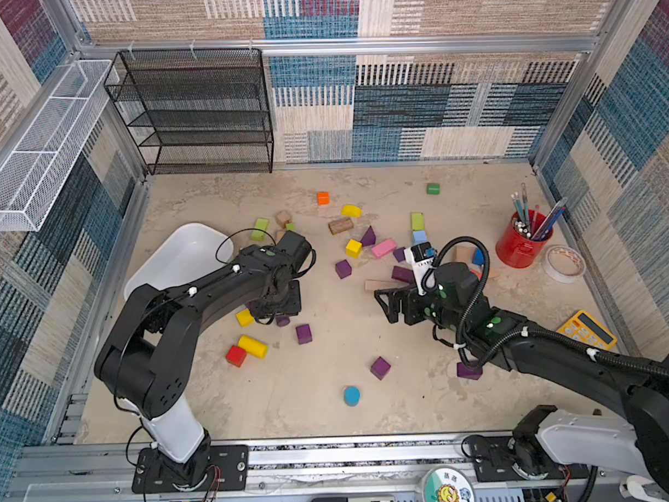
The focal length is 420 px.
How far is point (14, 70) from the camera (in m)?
0.770
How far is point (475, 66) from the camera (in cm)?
103.7
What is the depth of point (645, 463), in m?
0.457
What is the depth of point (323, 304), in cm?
96.1
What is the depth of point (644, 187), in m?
0.862
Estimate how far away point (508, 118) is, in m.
1.158
